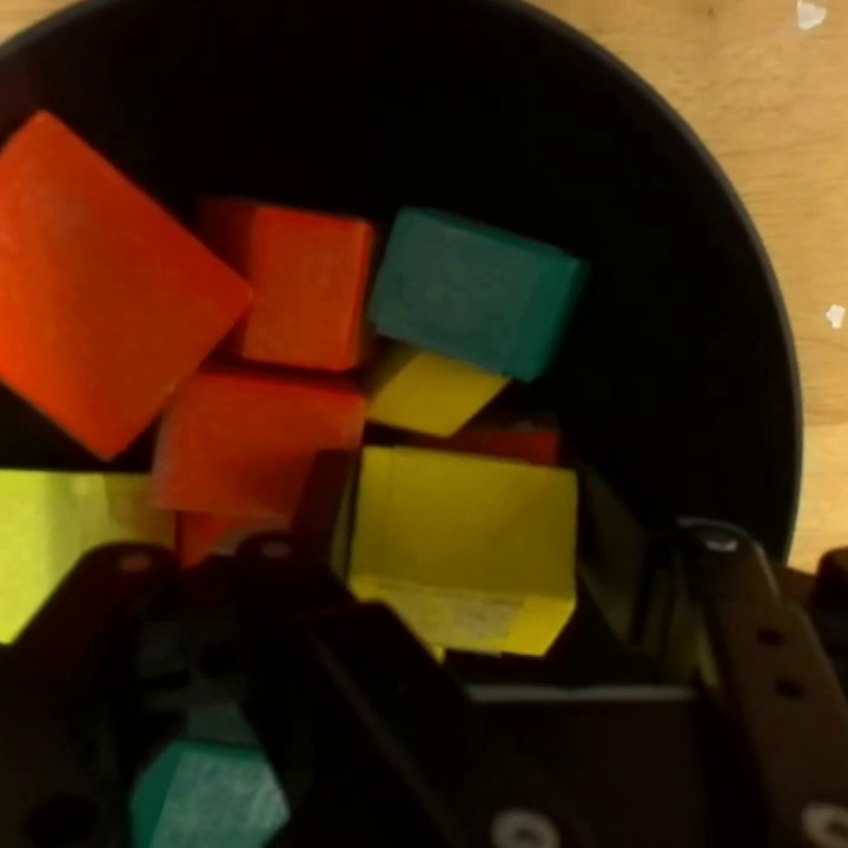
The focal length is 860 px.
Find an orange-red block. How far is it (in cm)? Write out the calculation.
Pixel: (63, 280)
Endpoints: (2, 381), (149, 197)
Apparent size = √((149 - 2)² + (381 - 197)²) = 236 px
True size ≈ 3.9 cm
Distance from the camera = focal length × true size / apparent size = 860 × 3.9 / 236 = 14.2 cm
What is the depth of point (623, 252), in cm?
16.7
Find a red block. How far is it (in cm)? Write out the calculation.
Pixel: (298, 251)
Endpoints: (269, 363), (288, 209)
Apparent size = √((288 - 269)² + (363 - 209)²) = 155 px
True size ≈ 2.8 cm
Distance from the camera = focal length × true size / apparent size = 860 × 2.8 / 155 = 15.5 cm
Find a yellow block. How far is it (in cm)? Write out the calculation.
Pixel: (430, 390)
Endpoints: (370, 377), (480, 409)
Apparent size = √((480 - 370)² + (409 - 377)²) = 115 px
True size ≈ 2.3 cm
Distance from the camera = focal length × true size / apparent size = 860 × 2.3 / 115 = 17.2 cm
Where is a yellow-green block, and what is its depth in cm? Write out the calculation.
Pixel: (466, 519)
Endpoints: (455, 648), (476, 456)
Apparent size = √((476 - 455)² + (648 - 456)²) = 193 px
True size ≈ 3.6 cm
Distance from the camera = focal length × true size / apparent size = 860 × 3.6 / 193 = 16.0 cm
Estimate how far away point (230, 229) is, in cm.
15.6
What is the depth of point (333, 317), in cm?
15.9
